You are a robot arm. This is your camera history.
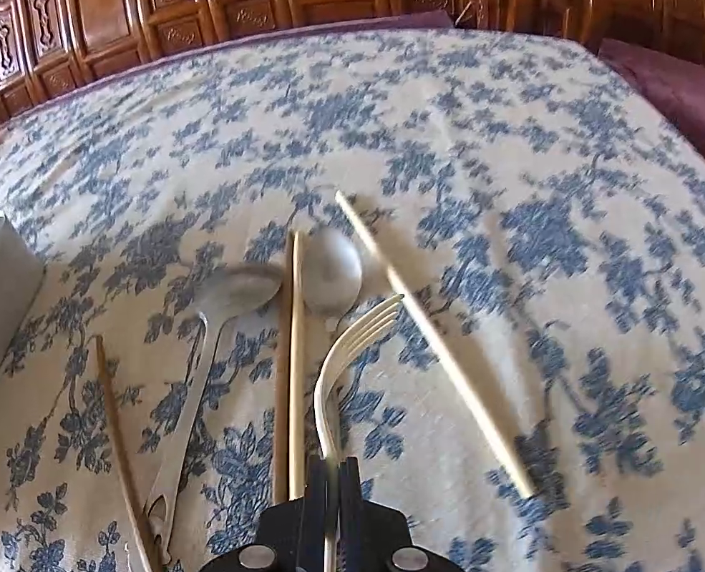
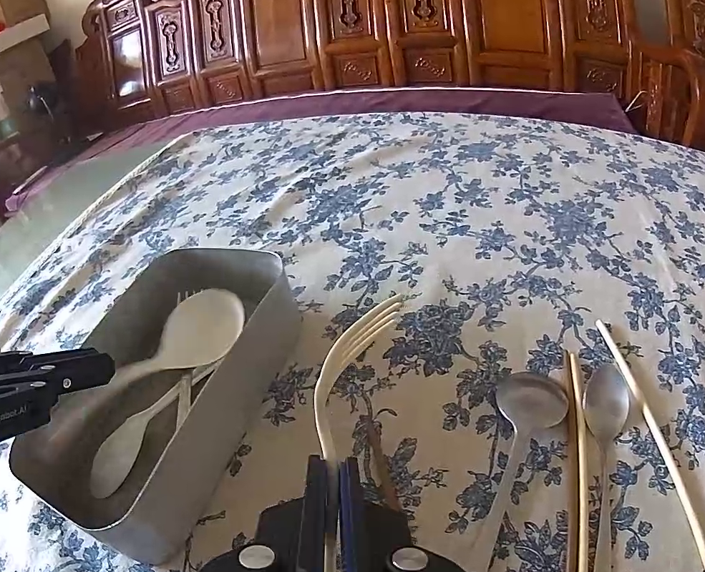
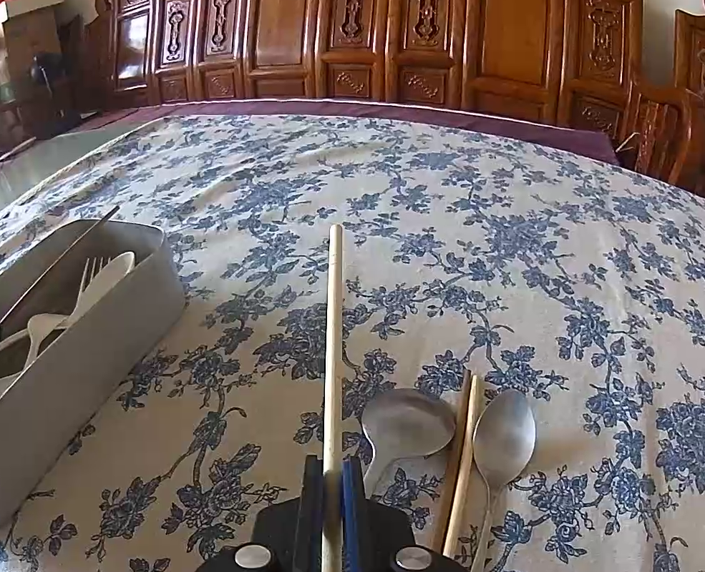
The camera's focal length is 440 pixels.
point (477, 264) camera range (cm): 30.7
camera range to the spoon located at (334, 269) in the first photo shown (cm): 22.1
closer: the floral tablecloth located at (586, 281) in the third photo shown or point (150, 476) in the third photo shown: point (150, 476) in the third photo shown
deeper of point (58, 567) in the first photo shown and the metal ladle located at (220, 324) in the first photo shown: metal ladle located at (220, 324) in the first photo shown
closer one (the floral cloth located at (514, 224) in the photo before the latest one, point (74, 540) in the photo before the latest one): point (74, 540) in the photo before the latest one
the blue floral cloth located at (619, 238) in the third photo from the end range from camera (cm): 22.2
